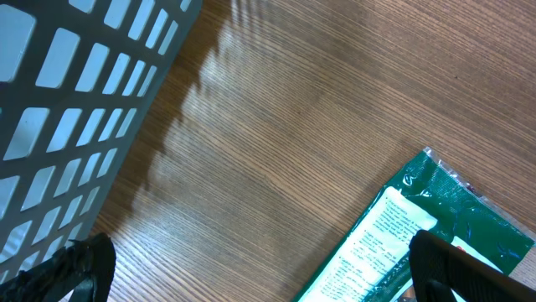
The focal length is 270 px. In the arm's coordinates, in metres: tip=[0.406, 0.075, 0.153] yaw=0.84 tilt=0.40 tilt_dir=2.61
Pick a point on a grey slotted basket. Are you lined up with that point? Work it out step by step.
Grey slotted basket: at (90, 49)
Where the gripper would land: (282, 175)
Gap right in the picture ≈ -0.098 m
Gap up in the picture ≈ 0.082 m
Picture right, in the arm's axes = (cos(yaw), sin(yaw)) = (cos(0.84), sin(0.84)) = (0.667, 0.745)
Picture up, in the arm's axes = (-sin(yaw), cos(yaw)) = (-0.745, 0.667)
Move = gap right * picture right + gap up * picture up = -0.098 * (0.667, 0.745) + 0.082 * (-0.745, 0.667) = (-0.126, -0.018) m
Goal = tip + move = (0.406, 0.075) + (-0.126, -0.018) = (0.280, 0.057) m
Length of the move = sqrt((-0.126)^2 + (-0.018)^2) = 0.127 m
Lined up (within 0.02 m)? 0.127 >= 0.02, so no
